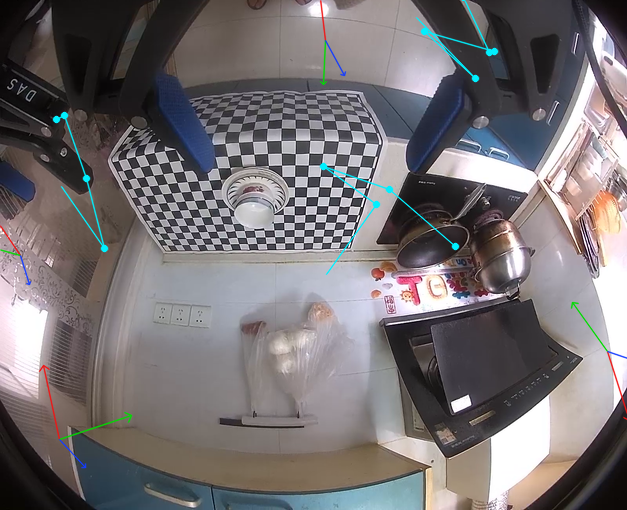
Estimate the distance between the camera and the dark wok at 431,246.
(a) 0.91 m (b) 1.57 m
a
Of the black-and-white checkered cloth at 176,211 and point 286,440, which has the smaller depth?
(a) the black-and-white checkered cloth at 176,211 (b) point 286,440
b
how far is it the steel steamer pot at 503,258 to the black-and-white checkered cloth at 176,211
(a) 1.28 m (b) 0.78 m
a
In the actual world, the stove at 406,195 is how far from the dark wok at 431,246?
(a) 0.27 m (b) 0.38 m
a
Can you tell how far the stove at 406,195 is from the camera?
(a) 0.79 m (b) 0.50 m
a
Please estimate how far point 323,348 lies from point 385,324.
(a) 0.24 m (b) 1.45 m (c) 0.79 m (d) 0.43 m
a
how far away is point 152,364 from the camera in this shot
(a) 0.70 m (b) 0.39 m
a
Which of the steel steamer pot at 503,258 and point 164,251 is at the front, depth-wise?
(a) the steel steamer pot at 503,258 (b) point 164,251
a
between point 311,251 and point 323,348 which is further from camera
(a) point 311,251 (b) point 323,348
a
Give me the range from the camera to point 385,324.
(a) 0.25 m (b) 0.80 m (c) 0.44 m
b
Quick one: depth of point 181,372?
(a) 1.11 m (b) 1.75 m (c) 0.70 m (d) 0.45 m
c
